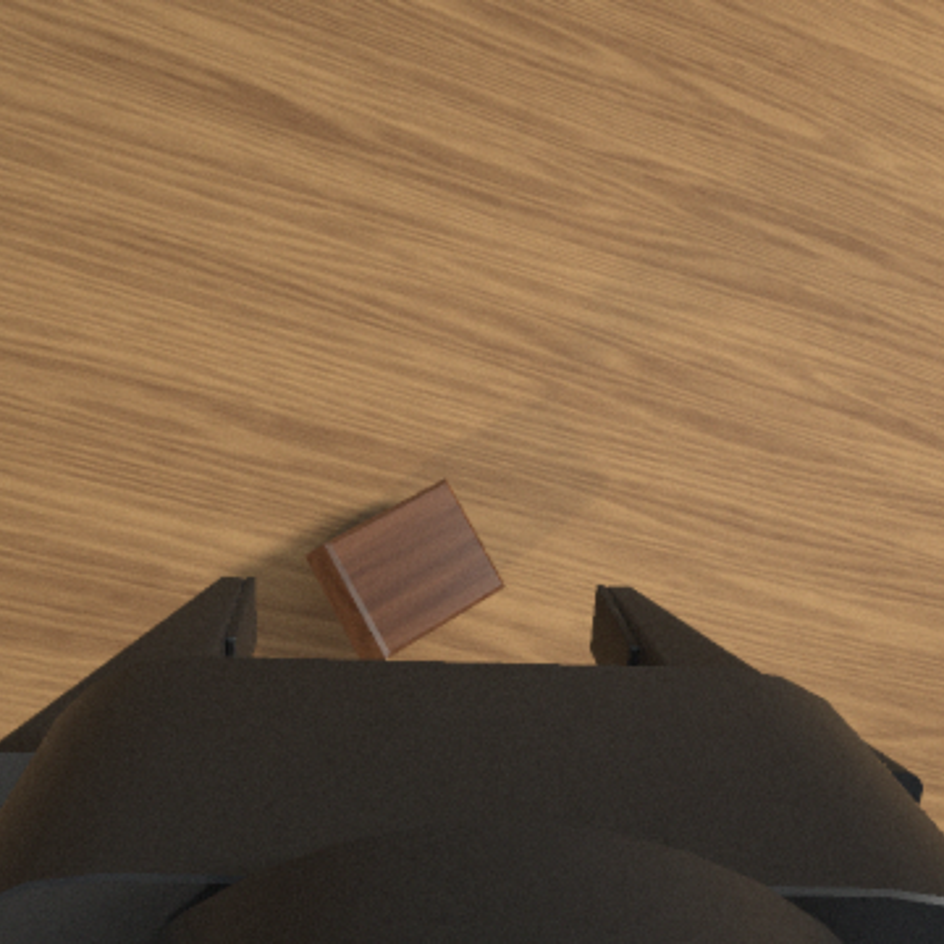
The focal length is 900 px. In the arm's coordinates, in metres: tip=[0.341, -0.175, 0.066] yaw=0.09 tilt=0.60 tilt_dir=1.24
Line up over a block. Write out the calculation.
Block: at (405, 572)
Going straight down, the gripper lands at: (335, 633)
Error right in the picture ≈ 0.010 m
Error up in the picture ≈ 0.013 m
Picture right, in the arm's axes = (cos(yaw), sin(yaw)) = (cos(0.09), sin(0.09)) = (0.996, 0.090)
Picture up, in the arm's axes = (-sin(yaw), cos(yaw)) = (-0.090, 0.996)
Move = error right · picture right + error up · picture up = 0.010 · (0.996, 0.090) + 0.013 · (-0.090, 0.996) = (0.009, 0.014) m
Target = tip + move = (0.341, -0.175) + (0.009, 0.014) = (0.350, -0.161) m
Distance to move = √(0.009² + 0.014²) = 0.017 m
Lined up already (within 0.02 m)? 0.017 < 0.02, so yes
